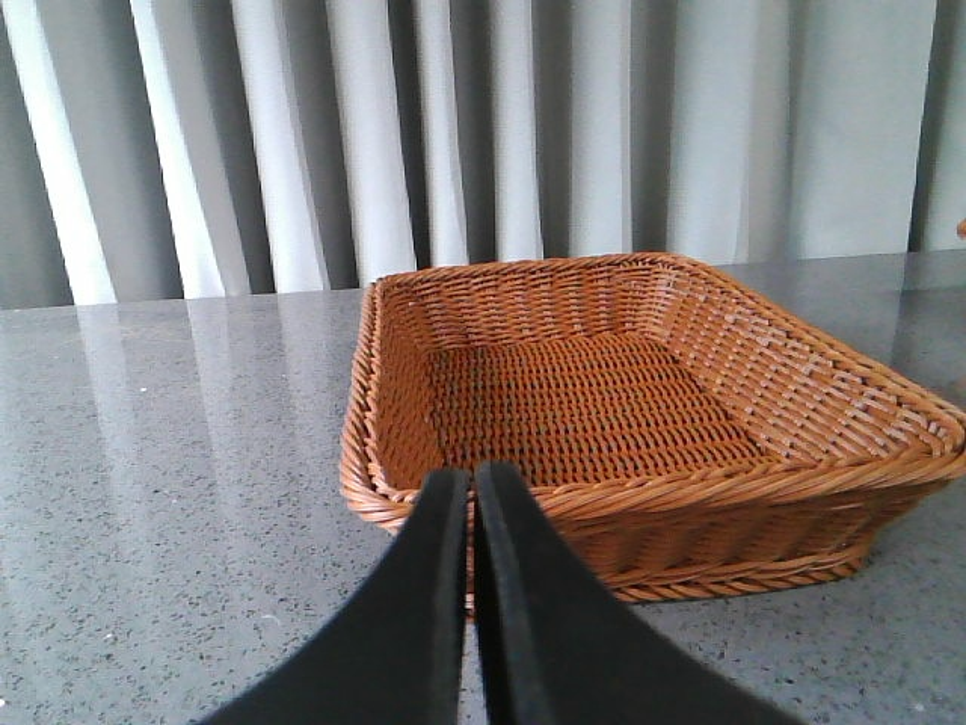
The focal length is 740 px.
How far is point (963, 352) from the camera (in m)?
0.516
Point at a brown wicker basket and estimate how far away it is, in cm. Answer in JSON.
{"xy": [385, 378], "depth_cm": 37.2}
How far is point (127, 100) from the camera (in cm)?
72.1
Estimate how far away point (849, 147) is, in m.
0.723
